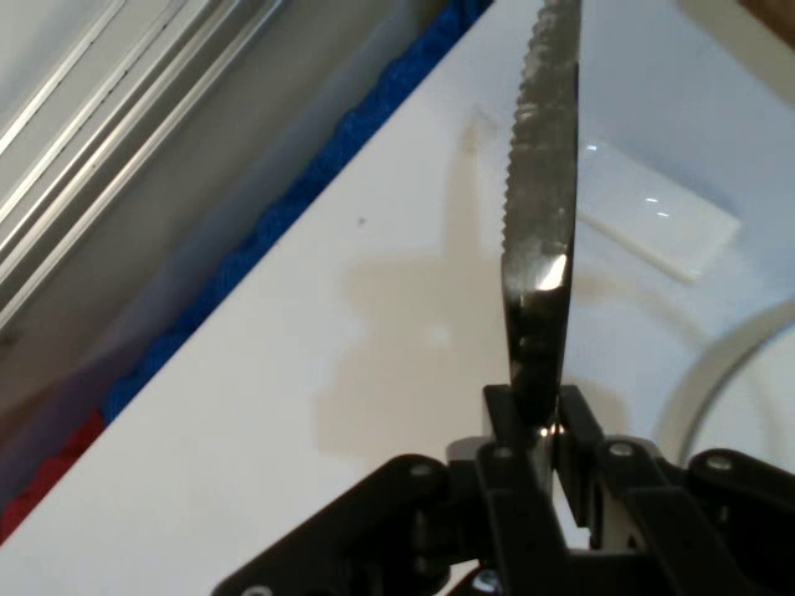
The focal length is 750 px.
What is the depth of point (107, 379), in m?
0.792
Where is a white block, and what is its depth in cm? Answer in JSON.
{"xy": [658, 224], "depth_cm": 31.4}
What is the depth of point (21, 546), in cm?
41.4
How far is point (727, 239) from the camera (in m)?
0.306
